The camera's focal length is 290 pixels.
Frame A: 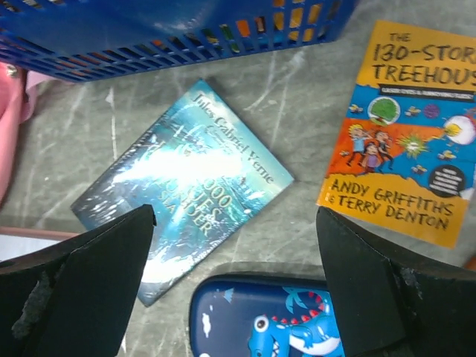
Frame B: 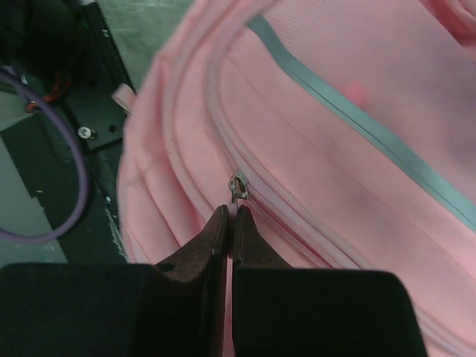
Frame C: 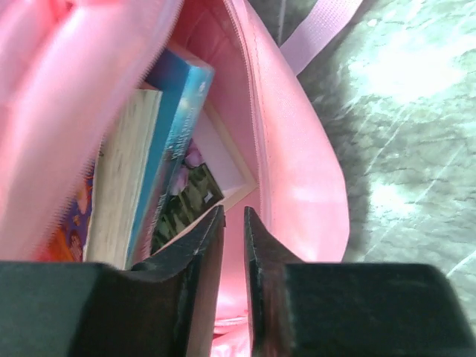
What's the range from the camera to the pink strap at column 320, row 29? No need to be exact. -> Close to 197 millimeters.
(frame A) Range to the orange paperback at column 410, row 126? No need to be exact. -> I'd estimate 284 millimeters.
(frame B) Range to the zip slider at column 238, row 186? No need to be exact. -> The zip slider at column 238, row 186 sits about 146 millimeters away.
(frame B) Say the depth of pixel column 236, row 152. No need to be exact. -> Roughly 146 millimeters.
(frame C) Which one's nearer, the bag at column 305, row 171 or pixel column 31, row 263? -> Pixel column 31, row 263 is closer.
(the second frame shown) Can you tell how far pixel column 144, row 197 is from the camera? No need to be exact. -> Roughly 154 millimeters.
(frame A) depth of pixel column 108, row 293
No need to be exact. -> 102 millimeters.
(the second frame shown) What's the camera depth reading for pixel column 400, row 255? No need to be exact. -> That's 151 millimeters.
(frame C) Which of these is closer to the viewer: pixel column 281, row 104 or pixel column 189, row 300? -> The nearer one is pixel column 189, row 300.
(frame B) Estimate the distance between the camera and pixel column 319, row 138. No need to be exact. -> 153 millimeters or so.
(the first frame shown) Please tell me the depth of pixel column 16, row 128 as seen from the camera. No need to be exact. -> Depth: 372 millimeters.
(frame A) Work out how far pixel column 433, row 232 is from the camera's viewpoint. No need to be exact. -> The camera is 275 millimeters from pixel column 433, row 232.
